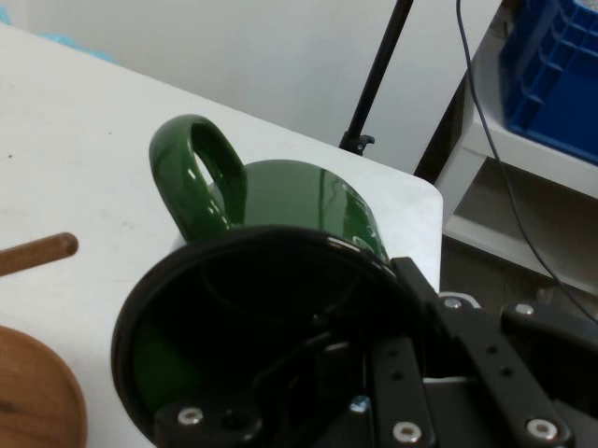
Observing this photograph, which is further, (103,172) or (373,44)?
(373,44)

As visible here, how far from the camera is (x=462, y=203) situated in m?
1.367

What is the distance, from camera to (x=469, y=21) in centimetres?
89.5

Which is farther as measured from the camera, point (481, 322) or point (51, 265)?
point (51, 265)

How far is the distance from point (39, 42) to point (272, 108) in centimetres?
49.3

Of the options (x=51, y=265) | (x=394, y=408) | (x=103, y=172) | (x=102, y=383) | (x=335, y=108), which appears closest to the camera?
(x=394, y=408)

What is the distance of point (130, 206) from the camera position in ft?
1.553

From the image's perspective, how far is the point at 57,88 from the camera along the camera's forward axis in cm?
56.2

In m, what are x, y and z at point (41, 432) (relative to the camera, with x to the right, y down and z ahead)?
(-0.141, 0.114, 0.311)

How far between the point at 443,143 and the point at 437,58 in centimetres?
53.8

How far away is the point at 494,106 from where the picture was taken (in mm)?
1107

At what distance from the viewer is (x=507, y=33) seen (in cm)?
143.9

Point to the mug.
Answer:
[280,279]

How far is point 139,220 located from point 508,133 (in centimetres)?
77.9

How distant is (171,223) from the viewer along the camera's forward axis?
1.551 feet

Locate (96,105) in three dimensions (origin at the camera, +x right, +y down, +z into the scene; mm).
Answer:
(-200, -116, 561)

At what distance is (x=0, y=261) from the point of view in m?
0.202

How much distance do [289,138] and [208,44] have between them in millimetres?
421
